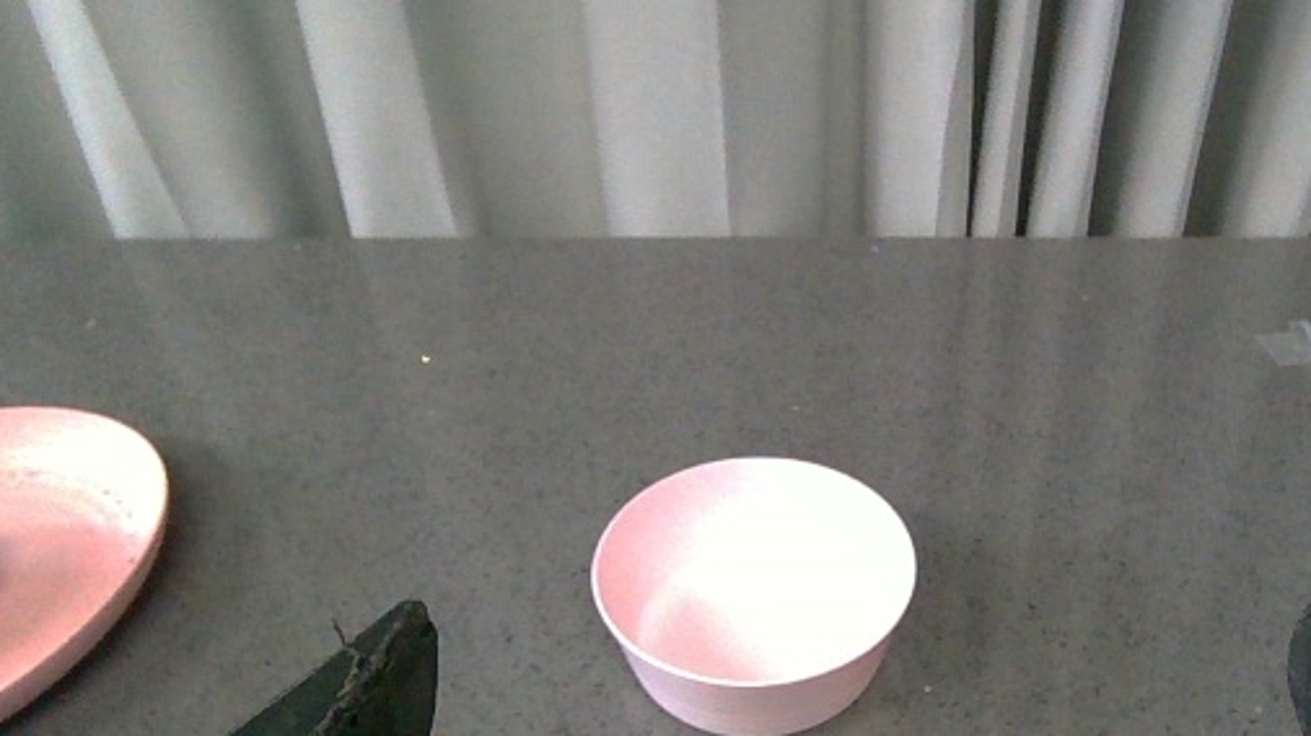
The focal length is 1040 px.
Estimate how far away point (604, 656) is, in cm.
40.3
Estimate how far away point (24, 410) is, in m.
0.501
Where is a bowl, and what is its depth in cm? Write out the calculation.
Pixel: (755, 594)
Edge pixels: (682, 718), (810, 461)
Apparent span = √((810 − 682)² + (718 − 461)²) = 287 px
Actual span ≈ 11.5 cm
Distance from the camera = focal length × actual span ÷ apparent span = 1040 × 11.5 ÷ 287 = 41.7 cm
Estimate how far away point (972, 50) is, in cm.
64.3
